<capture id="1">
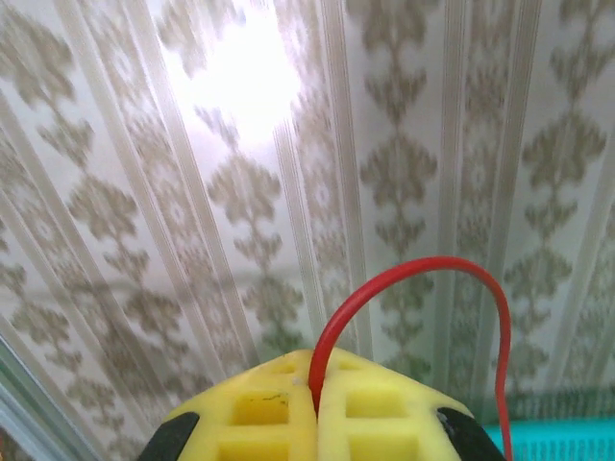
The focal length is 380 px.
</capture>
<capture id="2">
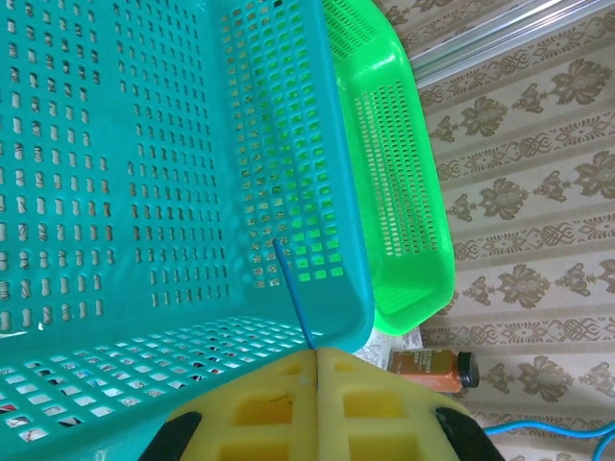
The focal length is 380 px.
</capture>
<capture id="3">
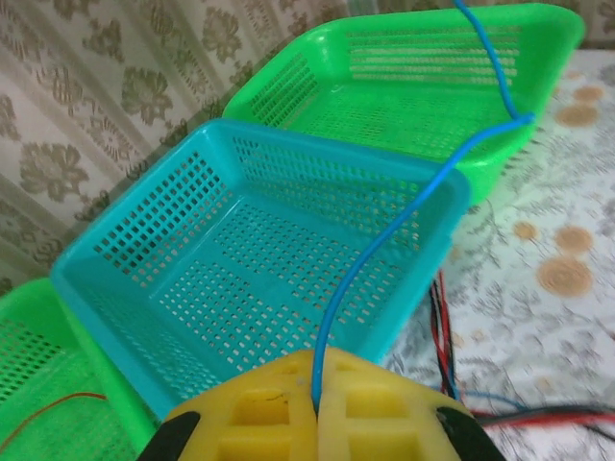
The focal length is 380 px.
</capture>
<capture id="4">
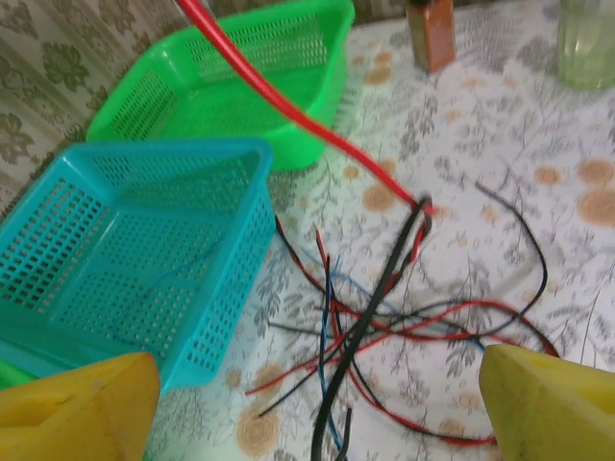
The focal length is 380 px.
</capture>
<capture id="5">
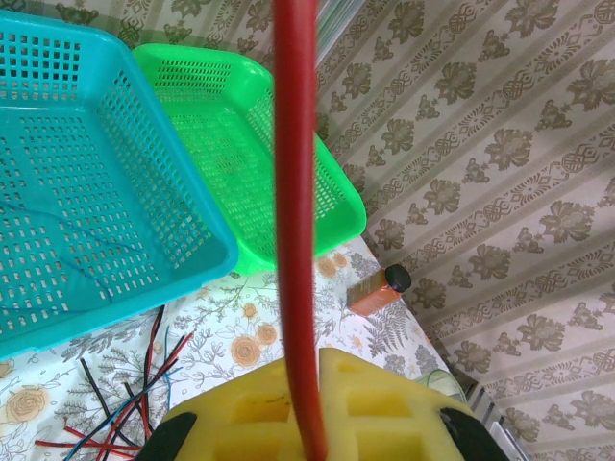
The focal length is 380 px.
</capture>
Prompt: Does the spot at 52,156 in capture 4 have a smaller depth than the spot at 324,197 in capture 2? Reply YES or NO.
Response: NO.

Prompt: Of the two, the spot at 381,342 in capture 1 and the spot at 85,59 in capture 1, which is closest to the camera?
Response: The spot at 85,59 in capture 1.

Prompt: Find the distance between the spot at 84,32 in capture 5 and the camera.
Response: 0.441 m.

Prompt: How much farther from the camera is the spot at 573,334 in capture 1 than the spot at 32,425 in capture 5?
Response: 0.113 m.

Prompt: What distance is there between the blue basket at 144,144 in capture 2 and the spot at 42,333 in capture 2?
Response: 0.138 m.

